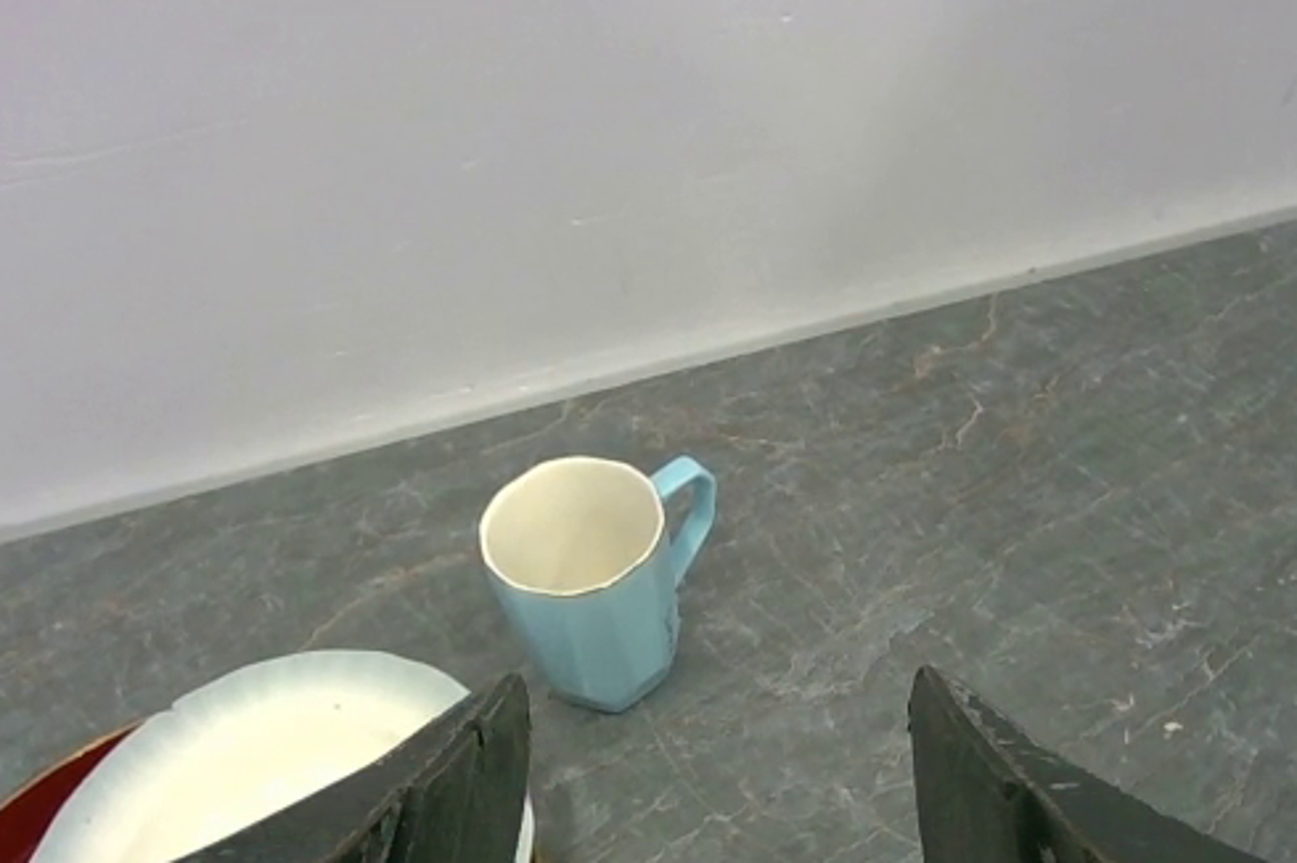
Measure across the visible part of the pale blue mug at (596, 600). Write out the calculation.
True span: about 11.9 cm
Edge pixels: (596, 459), (596, 708)
Span in the image = 708 - 459 = 249 px
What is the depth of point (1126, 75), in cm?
67.8
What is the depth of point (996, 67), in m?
0.648
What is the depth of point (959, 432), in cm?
63.9
